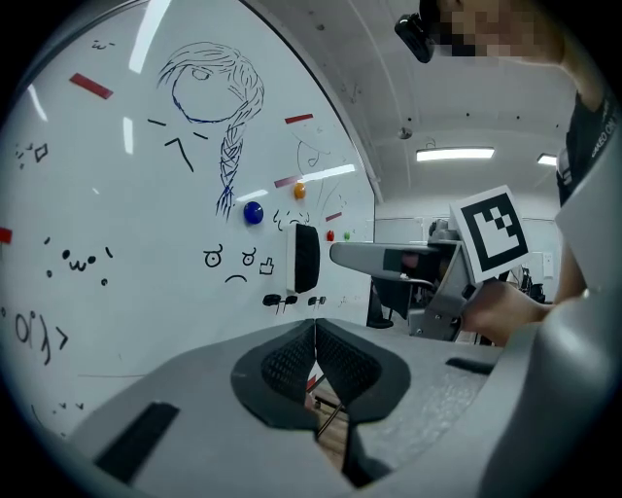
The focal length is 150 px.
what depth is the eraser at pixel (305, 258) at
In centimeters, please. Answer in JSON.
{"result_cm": 23.8}
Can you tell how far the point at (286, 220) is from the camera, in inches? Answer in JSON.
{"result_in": 9.5}
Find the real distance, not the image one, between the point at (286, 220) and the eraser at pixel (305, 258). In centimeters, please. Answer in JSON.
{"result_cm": 7.1}
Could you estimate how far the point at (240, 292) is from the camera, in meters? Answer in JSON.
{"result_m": 0.172}
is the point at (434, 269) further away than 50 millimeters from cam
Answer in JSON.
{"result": true}
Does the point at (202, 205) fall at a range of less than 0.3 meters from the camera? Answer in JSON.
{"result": true}
